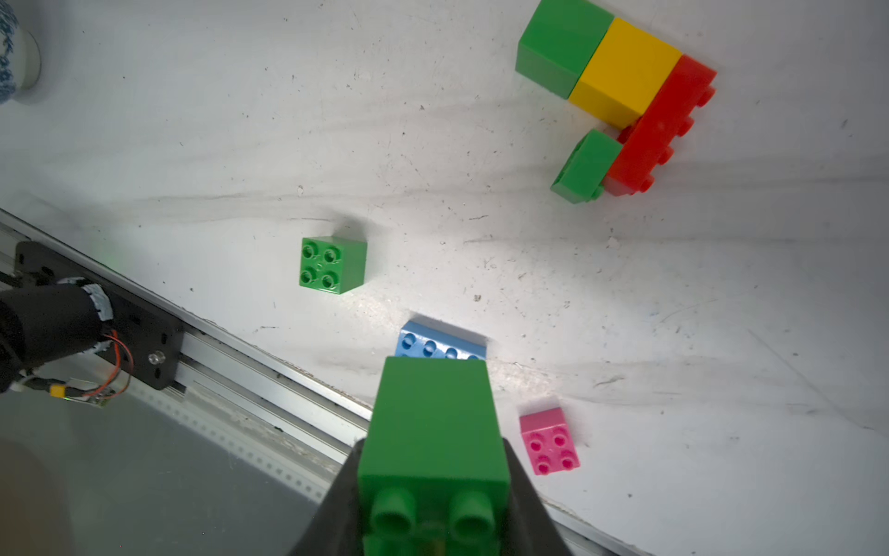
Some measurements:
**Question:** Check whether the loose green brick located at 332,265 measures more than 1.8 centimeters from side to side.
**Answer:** Yes.

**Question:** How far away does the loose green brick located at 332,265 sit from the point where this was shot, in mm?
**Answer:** About 207 millimeters.

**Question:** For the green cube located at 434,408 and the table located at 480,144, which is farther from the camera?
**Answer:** The table.

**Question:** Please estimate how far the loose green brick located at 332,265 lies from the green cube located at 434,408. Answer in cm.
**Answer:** About 14.9 centimeters.

